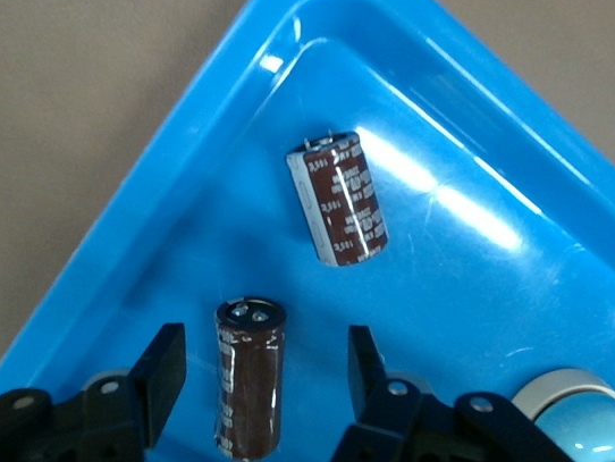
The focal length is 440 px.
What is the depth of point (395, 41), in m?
0.158
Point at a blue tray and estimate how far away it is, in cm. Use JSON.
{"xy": [510, 277], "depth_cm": 20.5}
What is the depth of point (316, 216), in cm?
16.0
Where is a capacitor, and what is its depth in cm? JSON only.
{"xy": [250, 322], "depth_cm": 17.0}
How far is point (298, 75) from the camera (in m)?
0.172
